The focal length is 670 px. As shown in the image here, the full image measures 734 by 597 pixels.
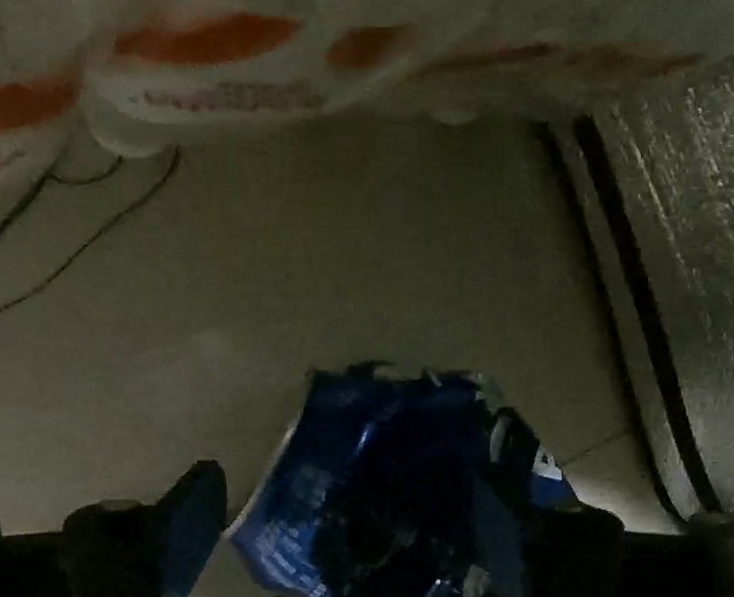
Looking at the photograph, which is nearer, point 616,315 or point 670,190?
point 670,190

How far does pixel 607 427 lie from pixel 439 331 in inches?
3.75

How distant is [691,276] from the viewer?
25.1 cm

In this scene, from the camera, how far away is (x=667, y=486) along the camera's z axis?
0.282 metres

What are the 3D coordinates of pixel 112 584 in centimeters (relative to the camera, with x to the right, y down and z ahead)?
(-3.3, 3.7, 7.7)

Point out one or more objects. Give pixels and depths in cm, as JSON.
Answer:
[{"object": "floor", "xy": [311, 258], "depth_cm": 20.9}]

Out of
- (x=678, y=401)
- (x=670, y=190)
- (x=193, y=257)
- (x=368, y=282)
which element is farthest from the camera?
(x=678, y=401)

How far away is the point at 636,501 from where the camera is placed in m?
0.271

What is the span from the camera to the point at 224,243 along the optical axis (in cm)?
19.5

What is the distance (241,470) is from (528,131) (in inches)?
7.27

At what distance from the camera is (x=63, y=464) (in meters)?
0.158

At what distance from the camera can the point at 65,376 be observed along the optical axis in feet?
0.538

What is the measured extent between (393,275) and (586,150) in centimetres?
11.2

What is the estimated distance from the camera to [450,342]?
230 millimetres

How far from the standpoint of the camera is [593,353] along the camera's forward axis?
268mm

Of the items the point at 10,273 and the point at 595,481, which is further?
the point at 595,481

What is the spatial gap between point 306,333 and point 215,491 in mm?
77

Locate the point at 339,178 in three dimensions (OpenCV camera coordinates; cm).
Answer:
(-0.9, -4.0, 22.1)
